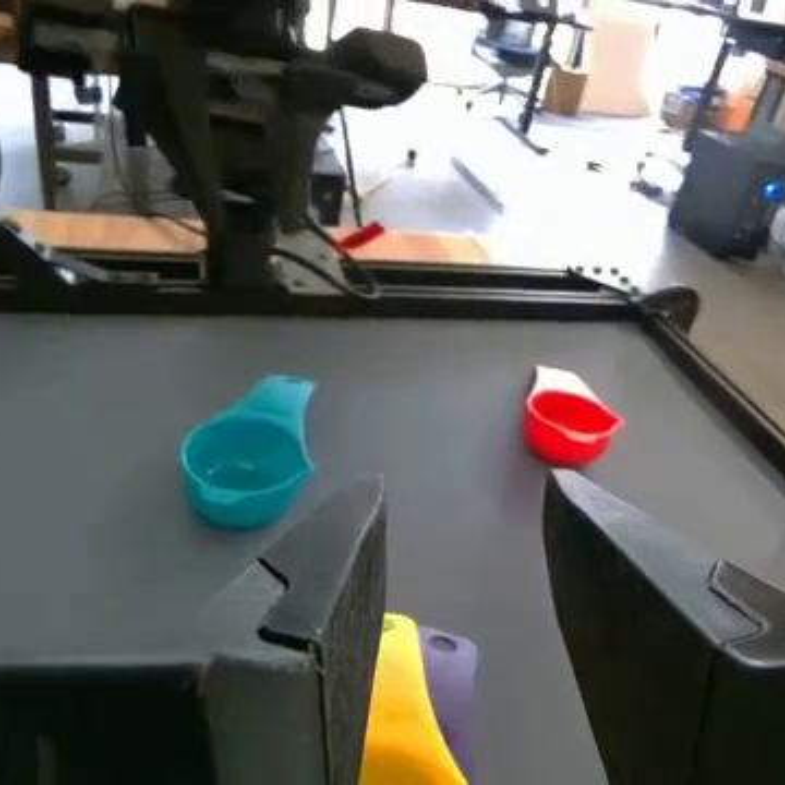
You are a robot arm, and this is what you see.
If a laser pointer's dot moved from the red cup seen at (572,424) to the light blue cup seen at (247,461) on a screen displaying this picture, would it travel left or right?
Left

After turning the image a quarter turn counterclockwise, would the light blue cup seen at (247,461) sit above or below the red cup seen at (572,424)?
Below

